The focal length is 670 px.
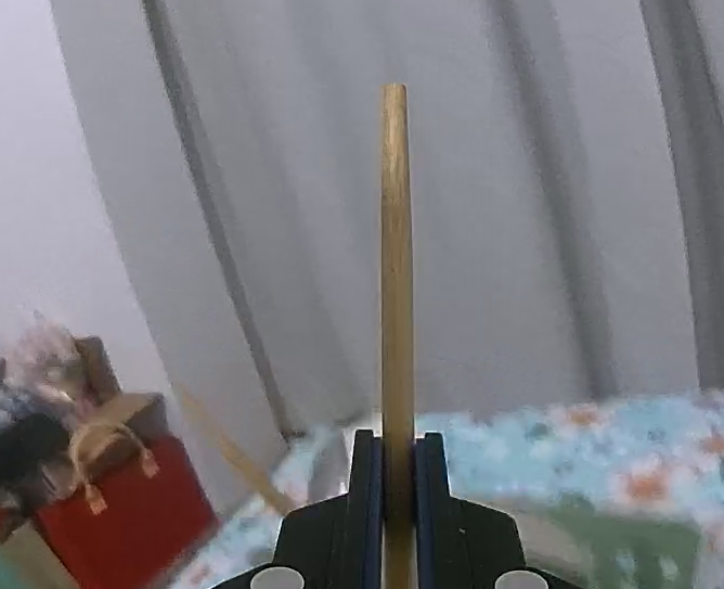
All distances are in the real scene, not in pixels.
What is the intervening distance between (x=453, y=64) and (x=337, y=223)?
0.440 metres

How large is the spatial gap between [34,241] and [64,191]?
0.602 ft

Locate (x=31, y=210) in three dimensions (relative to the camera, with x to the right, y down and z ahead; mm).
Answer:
(-793, -198, 1450)

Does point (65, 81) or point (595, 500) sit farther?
point (65, 81)

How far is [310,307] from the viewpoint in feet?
5.226

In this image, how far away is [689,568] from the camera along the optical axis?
8.18 inches

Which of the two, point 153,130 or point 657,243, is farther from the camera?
point 153,130

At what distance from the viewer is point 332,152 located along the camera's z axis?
4.584 feet

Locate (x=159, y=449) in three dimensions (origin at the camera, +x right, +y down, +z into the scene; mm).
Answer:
(-459, 347, 1429)

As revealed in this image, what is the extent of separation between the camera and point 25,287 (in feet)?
5.085

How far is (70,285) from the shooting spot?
4.847 ft

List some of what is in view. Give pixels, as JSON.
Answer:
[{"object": "single wooden chopstick", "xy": [395, 285]}]

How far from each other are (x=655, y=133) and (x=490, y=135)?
329 millimetres

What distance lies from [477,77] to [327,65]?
0.325 m

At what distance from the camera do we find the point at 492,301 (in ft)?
4.426

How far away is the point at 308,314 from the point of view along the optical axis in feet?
5.261

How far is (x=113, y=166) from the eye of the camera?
4.510 feet

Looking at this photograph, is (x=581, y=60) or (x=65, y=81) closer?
(x=581, y=60)
